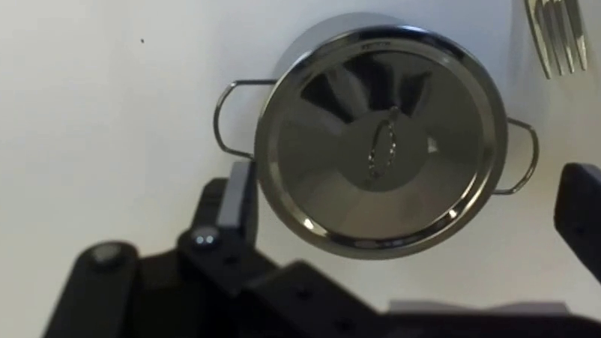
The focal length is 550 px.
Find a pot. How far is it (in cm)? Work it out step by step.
Position in the image: (379, 154)
Endpoints: (277, 215), (473, 57)
Span in pixels = √((473 - 277)² + (215 - 57)²) = 252 px
Physical span ≈ 10.0 cm
Distance = focal length · physical span / span in pixels = 550 · 10.0 / 252 = 21.8 cm
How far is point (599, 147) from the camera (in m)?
0.290
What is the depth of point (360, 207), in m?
0.230
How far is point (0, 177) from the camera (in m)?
0.291
